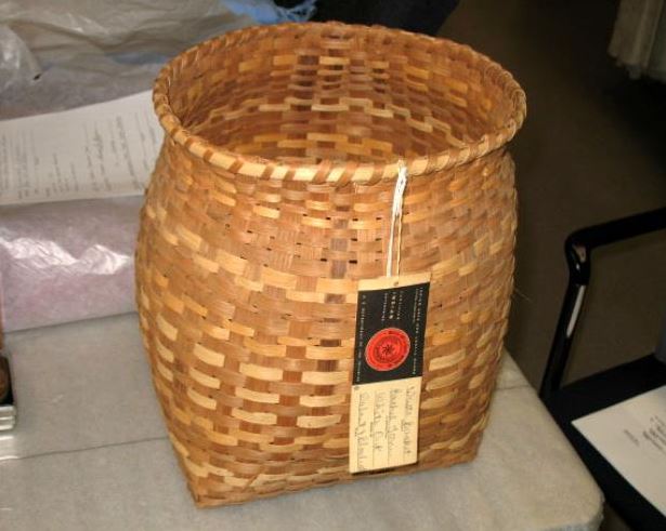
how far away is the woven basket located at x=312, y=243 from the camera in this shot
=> 40 inches
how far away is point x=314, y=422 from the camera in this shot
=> 43 inches
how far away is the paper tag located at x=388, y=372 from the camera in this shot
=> 42 inches
